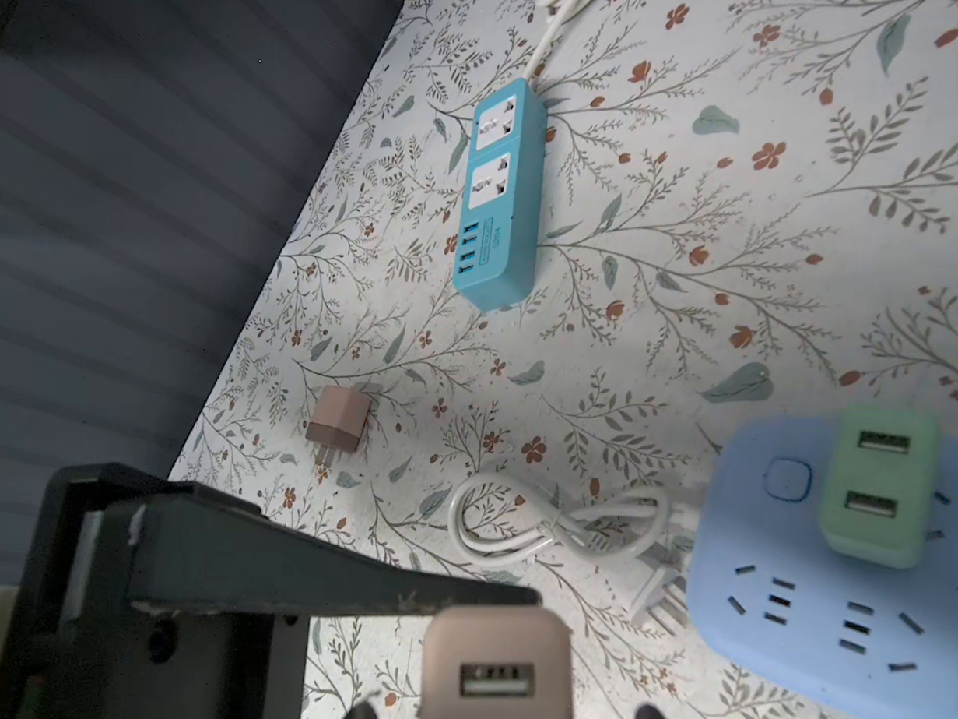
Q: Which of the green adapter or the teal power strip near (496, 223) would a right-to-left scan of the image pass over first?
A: the green adapter
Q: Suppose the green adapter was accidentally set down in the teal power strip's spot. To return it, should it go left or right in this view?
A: right
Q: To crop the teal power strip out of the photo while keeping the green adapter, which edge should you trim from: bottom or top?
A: top
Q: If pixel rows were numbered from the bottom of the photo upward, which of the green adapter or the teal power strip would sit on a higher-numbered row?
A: the teal power strip
